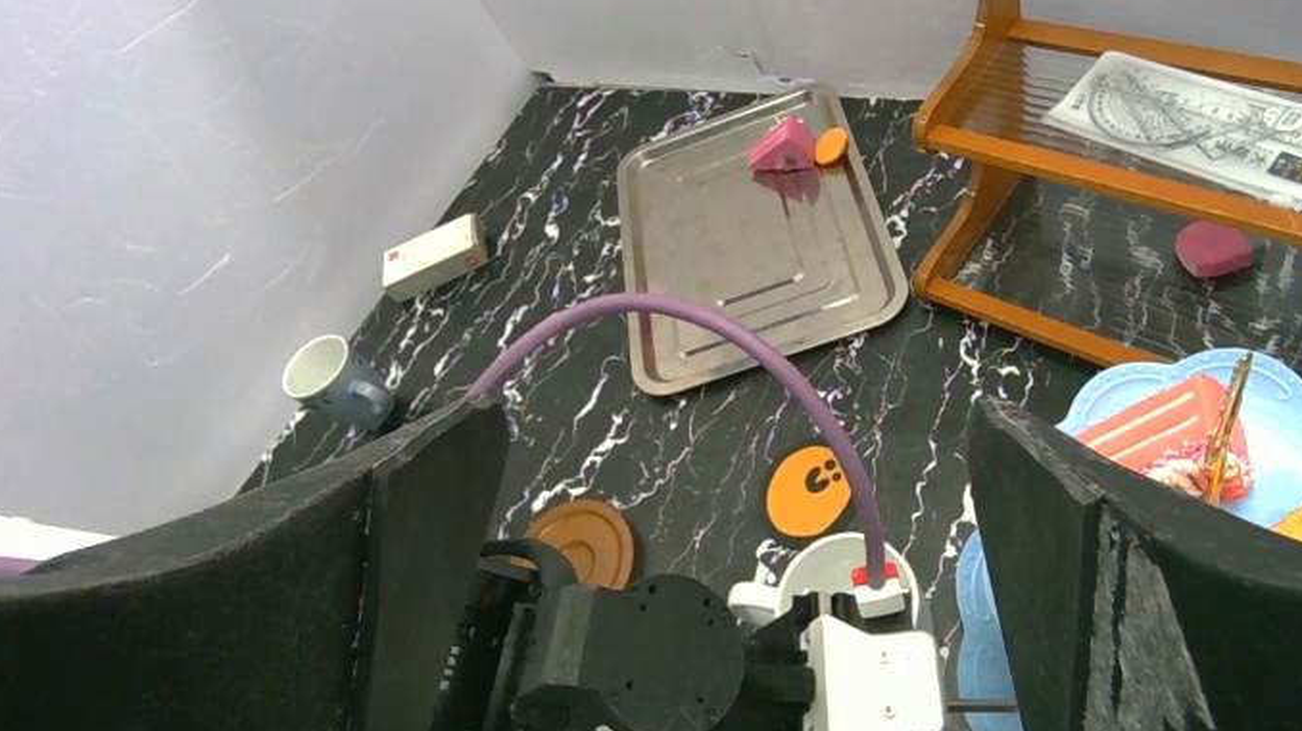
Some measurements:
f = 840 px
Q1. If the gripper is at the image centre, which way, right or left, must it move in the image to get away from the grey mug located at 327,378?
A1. Right.

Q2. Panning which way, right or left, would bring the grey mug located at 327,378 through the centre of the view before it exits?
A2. Left.

